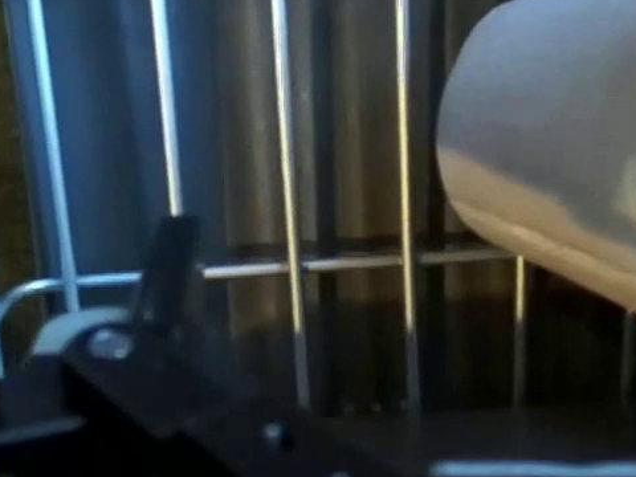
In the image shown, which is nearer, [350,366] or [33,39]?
[33,39]

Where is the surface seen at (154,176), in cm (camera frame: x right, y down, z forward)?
(-4.5, -1.7, 26.2)

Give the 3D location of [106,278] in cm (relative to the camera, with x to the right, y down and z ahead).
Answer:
(-5.7, 1.1, 26.3)

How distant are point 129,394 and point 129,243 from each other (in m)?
0.163

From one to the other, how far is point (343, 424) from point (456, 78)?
9.9 centimetres

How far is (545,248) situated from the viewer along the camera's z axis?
0.695 ft

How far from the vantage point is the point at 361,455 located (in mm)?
93

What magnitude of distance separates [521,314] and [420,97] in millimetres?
66

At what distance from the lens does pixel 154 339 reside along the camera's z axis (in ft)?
0.397

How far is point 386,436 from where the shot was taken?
25.9 cm

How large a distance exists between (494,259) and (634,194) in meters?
0.089

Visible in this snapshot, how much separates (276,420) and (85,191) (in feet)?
0.585

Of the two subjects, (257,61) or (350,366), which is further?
(350,366)

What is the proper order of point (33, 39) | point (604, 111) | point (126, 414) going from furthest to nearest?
1. point (33, 39)
2. point (604, 111)
3. point (126, 414)

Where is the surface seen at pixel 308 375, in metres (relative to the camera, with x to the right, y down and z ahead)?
(-0.003, 0.038, 0.277)

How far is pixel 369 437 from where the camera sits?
0.260 metres

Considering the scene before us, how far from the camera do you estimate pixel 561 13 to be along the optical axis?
210mm

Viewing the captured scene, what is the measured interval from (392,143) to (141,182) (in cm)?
6.9

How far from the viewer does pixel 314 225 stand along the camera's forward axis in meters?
0.271

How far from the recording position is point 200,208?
0.266 m

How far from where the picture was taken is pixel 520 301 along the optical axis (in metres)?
0.271

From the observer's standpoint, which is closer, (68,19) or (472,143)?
(472,143)

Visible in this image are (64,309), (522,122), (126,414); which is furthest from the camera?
(64,309)
